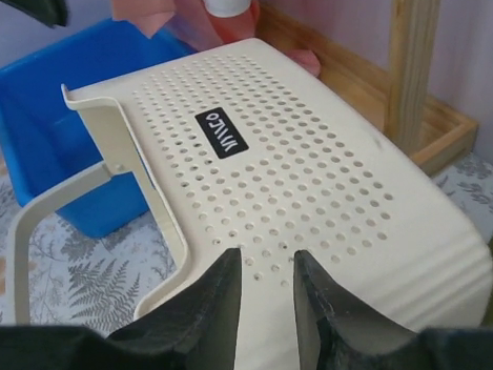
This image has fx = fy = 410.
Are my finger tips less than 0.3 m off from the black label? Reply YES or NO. YES
